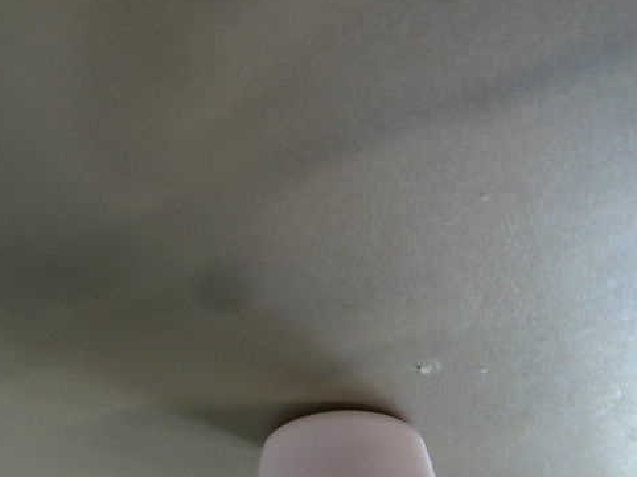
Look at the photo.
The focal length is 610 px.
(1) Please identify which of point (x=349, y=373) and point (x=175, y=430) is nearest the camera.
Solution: Point (x=349, y=373)
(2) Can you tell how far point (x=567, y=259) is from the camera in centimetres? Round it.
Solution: 15 cm
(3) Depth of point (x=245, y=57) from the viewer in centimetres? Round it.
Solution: 10 cm
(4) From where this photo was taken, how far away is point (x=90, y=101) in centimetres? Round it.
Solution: 11 cm
